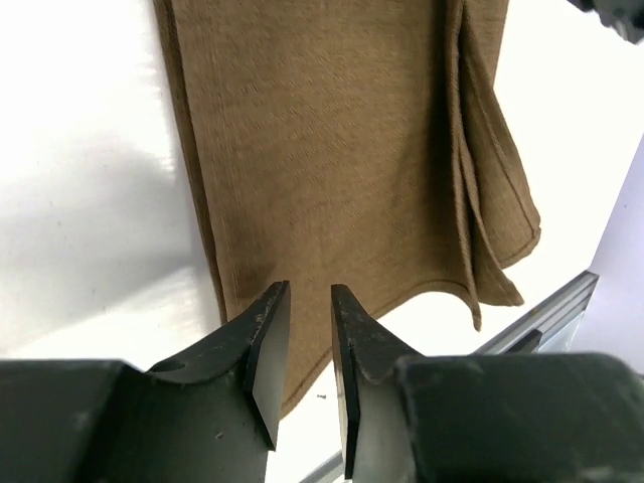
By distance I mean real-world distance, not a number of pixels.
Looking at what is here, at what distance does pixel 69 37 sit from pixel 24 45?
0.01m

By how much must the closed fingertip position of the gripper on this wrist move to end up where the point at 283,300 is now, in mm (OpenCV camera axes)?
(-8, 2, -14)

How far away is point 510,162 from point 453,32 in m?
0.08

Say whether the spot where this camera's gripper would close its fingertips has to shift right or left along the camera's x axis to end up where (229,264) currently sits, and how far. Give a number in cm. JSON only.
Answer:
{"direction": "left", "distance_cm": 3.4}

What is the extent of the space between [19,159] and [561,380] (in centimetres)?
13.5

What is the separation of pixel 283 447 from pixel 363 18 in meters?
0.24

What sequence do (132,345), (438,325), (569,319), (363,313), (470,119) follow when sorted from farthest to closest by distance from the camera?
(569,319)
(438,325)
(470,119)
(132,345)
(363,313)

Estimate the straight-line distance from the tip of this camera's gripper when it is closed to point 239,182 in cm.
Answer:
4.9

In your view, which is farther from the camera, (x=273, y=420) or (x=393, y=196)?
(x=393, y=196)

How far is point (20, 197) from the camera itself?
0.11m

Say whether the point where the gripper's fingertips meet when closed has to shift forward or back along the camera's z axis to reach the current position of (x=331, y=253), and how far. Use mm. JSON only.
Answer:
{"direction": "forward", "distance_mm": 50}

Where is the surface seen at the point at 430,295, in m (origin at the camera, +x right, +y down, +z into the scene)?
(0.080, 0.036, 0.297)

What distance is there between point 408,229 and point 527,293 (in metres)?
0.29

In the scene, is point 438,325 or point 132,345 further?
point 438,325

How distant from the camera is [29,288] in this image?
0.12 metres

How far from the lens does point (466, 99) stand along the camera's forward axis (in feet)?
0.68

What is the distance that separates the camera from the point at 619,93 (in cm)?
39.1

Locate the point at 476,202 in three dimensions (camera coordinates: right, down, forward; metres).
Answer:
(0.088, -0.026, 0.227)

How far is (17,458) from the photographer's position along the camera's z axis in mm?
29

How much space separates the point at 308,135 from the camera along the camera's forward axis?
164mm

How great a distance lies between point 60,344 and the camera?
0.14m

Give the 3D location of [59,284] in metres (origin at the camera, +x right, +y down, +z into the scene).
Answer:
(-0.087, 0.012, 0.128)

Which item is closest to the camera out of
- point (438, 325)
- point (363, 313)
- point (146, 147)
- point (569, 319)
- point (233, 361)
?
point (233, 361)

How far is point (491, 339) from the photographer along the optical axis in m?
0.43

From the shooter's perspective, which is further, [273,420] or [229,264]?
[229,264]

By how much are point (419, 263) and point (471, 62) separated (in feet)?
0.39

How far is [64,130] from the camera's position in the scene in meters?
0.11
